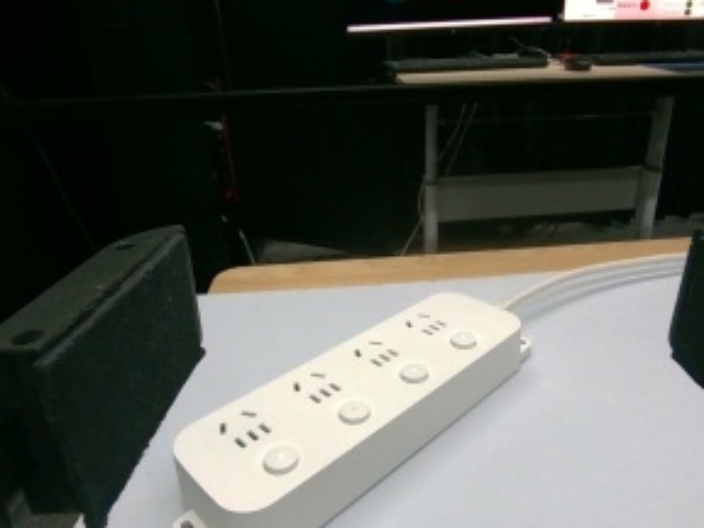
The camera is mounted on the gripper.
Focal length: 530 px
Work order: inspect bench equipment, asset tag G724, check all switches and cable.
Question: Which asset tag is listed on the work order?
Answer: The asset tag listed is G724.

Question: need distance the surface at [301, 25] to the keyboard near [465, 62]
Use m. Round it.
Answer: 0.7

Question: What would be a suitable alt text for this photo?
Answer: A white power strip lies on a pale tabletop between two dark gripper jaws, with a desk and lit screens in the background.

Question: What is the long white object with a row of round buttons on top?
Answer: It is a power strip with four sets of outlets.

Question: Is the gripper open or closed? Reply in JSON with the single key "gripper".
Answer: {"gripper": "open"}

